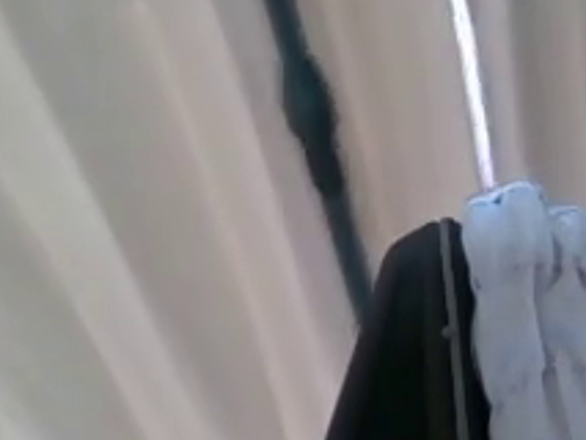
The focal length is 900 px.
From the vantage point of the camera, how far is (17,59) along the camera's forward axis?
83.2 centimetres

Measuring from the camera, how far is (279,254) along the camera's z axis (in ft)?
3.159

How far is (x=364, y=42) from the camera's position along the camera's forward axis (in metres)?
0.810

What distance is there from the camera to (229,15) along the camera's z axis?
31.34 inches

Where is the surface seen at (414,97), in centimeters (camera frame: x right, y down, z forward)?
(11.7, -11.5, 84.4)

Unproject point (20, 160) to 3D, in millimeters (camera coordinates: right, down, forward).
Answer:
(-255, -55, 901)

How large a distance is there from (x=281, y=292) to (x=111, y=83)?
299 millimetres

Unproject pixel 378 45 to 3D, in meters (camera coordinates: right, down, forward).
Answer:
(0.080, -0.156, 0.812)

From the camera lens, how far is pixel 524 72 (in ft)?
2.701

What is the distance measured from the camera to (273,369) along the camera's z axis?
1085 mm

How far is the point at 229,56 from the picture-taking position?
81.9 cm

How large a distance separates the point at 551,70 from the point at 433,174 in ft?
0.516

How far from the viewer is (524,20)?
0.792m

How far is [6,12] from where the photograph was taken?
0.805m
